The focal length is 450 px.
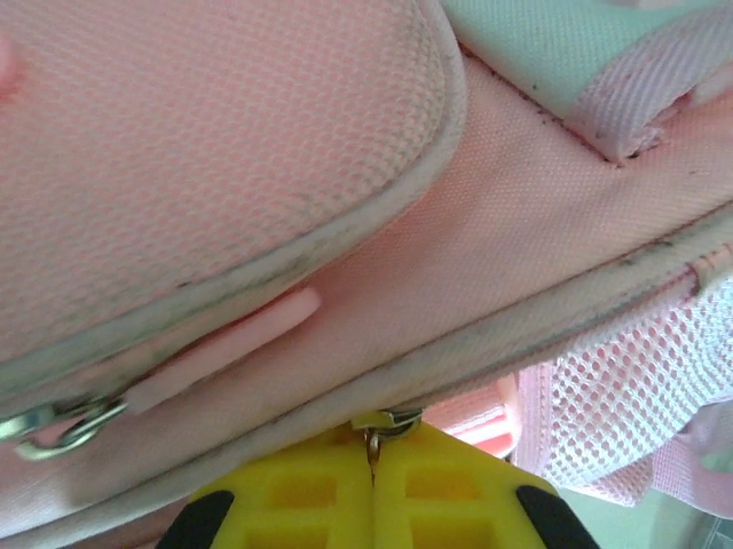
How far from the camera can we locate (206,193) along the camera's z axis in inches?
2.73

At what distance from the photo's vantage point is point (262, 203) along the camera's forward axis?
0.069m

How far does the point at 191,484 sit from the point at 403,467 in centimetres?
3.4

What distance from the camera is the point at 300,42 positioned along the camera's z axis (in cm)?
7.9

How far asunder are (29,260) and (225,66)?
43 millimetres

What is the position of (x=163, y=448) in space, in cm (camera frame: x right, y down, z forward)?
(-3.3, 2.8, 7.1)

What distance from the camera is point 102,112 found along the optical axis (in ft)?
0.237

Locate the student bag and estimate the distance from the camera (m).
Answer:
[230, 150], 0.072 m

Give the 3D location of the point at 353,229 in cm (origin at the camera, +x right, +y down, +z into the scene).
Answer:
(-0.2, -0.7, 7.2)

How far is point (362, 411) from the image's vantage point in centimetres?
7.3

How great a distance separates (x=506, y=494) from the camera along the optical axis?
6.2 cm

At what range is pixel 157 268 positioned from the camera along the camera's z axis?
0.214ft

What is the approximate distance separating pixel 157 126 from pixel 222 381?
0.043m

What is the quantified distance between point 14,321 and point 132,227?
20 mm

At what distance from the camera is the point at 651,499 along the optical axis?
217 millimetres
